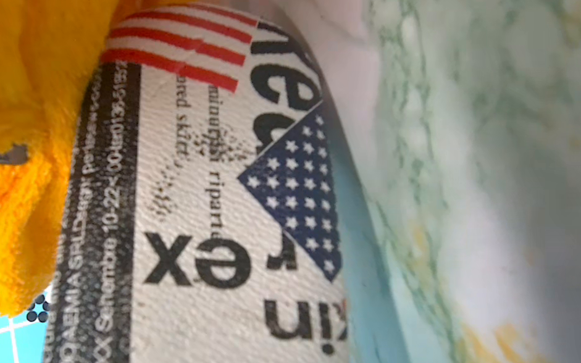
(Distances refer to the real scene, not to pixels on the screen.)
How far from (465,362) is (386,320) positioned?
2.1 centimetres

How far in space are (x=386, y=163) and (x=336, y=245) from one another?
1.07 inches

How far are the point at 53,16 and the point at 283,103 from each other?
0.158 ft

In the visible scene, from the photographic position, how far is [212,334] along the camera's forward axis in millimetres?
66

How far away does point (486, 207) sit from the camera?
3.38 inches

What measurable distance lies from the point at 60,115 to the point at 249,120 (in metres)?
0.041

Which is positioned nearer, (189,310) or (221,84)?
(189,310)

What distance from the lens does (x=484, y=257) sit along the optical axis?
0.088 meters

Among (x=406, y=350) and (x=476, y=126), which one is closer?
(x=476, y=126)

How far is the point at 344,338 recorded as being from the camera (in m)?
0.078

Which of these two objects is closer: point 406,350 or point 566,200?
point 566,200

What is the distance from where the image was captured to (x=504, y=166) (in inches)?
3.18

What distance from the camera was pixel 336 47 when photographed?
110mm

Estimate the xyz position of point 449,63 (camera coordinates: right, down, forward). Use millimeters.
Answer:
(26, -19, 86)

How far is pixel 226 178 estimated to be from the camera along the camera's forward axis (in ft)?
0.263

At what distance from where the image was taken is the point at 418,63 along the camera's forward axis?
92 mm

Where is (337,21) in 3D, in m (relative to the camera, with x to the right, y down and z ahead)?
(0.009, -0.035, 0.109)

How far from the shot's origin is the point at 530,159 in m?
0.077

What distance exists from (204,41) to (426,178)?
0.054 m

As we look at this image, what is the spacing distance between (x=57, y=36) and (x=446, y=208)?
0.272ft

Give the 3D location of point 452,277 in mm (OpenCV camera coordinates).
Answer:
(31, 19, 94)
